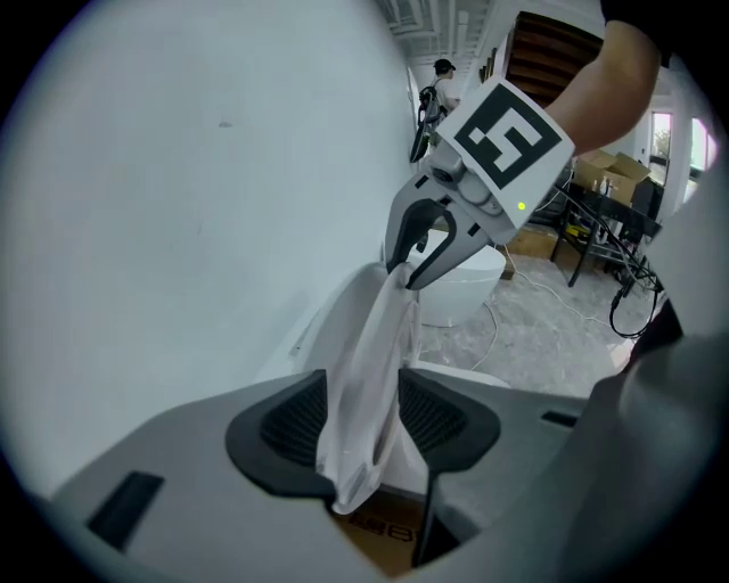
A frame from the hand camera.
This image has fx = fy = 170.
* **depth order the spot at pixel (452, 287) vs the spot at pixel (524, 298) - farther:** The spot at pixel (524, 298).
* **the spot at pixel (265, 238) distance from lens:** 31.5 centimeters.
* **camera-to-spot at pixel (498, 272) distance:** 74.8 centimeters.
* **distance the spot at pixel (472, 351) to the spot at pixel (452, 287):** 42.5 centimeters.
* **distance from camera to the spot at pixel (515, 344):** 83.9 centimeters.
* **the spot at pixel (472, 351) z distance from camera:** 88.5 centimeters.
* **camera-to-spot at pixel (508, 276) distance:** 125.7 centimeters.
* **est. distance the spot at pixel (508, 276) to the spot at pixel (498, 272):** 78.0 centimeters.
